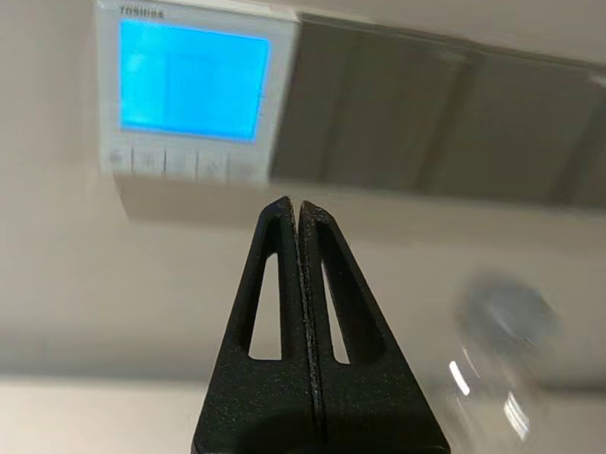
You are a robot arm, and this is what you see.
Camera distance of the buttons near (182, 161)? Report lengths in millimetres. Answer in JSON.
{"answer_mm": 240}

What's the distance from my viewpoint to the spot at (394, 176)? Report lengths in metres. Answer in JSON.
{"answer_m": 0.27}

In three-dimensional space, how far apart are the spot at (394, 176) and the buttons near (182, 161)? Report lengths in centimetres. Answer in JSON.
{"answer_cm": 11}

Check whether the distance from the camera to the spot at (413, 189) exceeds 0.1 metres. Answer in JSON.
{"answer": true}

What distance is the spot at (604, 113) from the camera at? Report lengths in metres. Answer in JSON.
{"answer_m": 0.26}

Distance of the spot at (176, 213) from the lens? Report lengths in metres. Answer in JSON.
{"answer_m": 0.28}

